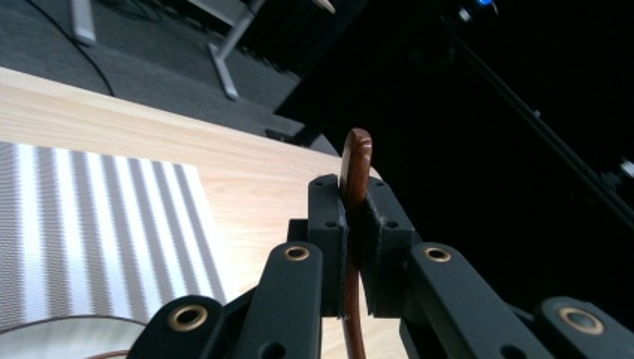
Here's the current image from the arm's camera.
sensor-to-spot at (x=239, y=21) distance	1.9m
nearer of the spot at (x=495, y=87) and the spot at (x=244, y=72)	the spot at (x=495, y=87)
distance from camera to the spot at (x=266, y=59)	2.6m
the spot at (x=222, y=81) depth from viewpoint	1.9m
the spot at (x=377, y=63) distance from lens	1.6m
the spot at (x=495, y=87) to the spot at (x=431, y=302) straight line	1.5m
